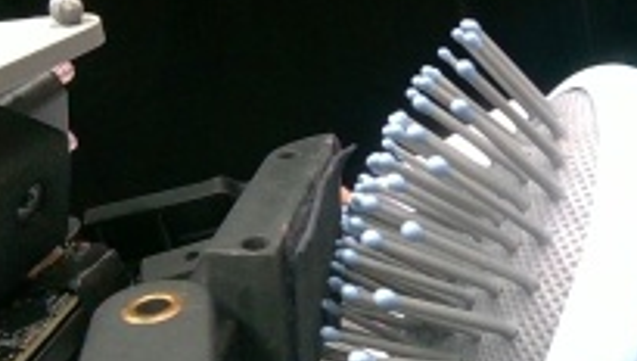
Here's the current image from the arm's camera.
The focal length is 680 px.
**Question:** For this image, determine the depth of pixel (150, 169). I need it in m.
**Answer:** 1.235 m

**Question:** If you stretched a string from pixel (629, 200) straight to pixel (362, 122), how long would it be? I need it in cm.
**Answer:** 130.8 cm

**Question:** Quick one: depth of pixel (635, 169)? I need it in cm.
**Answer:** 7.5 cm

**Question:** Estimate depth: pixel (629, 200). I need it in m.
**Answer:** 0.085 m

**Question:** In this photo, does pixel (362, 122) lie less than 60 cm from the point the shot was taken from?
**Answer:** no

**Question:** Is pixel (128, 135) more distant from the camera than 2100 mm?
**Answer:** no

